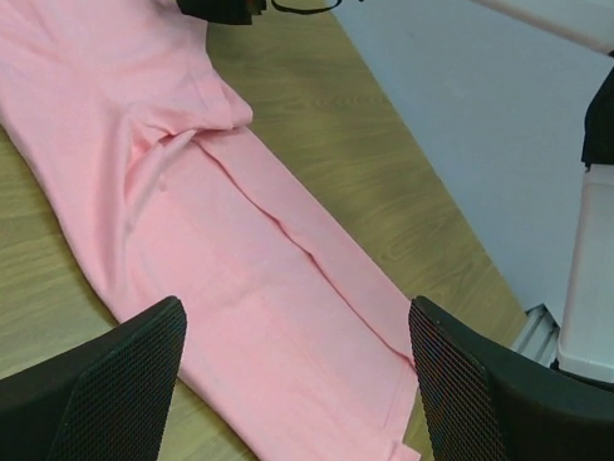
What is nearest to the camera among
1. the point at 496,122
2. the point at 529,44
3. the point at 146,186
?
the point at 146,186

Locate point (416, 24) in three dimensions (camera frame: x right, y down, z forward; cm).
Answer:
(17.9, -33.7, 81.1)

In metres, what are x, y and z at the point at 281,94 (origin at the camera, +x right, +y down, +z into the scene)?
(-0.030, -0.163, 0.600)

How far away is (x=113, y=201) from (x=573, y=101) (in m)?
0.657

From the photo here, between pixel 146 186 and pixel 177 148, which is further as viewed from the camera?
pixel 177 148

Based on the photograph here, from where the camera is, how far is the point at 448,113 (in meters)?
0.811

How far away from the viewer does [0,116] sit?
335mm

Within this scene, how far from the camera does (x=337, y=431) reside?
1.281 feet

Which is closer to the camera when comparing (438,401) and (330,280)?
(438,401)

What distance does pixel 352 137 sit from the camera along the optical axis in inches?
26.20

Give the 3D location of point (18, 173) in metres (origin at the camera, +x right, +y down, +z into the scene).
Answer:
(-0.192, -0.037, 0.328)

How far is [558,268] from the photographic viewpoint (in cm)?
77.2

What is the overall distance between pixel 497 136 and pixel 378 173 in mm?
248

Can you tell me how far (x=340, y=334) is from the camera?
1.486ft

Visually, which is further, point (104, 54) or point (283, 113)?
point (283, 113)

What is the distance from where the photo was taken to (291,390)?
0.383 meters

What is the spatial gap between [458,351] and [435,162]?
773 millimetres

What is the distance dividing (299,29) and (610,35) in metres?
0.454

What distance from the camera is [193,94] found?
0.488m

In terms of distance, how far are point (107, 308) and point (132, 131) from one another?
0.155 metres

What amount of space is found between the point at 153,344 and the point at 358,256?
419 mm

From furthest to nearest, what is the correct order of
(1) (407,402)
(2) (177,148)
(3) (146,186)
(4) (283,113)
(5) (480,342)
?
1. (4) (283,113)
2. (1) (407,402)
3. (2) (177,148)
4. (3) (146,186)
5. (5) (480,342)

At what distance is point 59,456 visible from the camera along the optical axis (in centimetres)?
7.8
